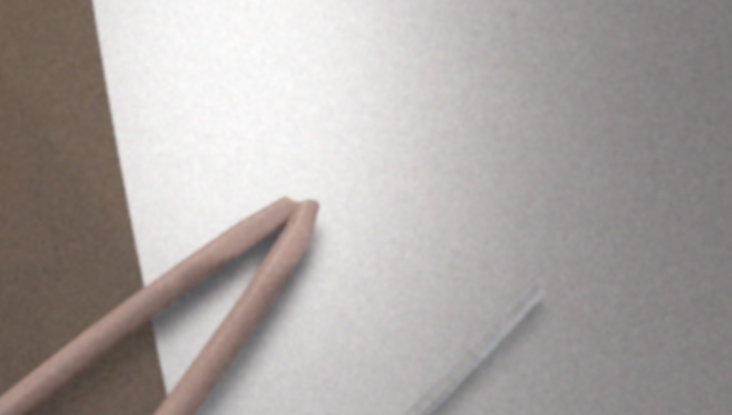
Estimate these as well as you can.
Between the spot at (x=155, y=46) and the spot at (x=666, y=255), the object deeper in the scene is the spot at (x=155, y=46).
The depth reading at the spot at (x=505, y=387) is 13.6 cm.
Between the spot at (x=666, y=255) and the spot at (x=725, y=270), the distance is 1.4 cm.
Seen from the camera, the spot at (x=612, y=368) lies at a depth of 14.1 cm.
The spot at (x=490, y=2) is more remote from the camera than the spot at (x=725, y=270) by 6.1 cm.
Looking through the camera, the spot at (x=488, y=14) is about 21.6 cm away.
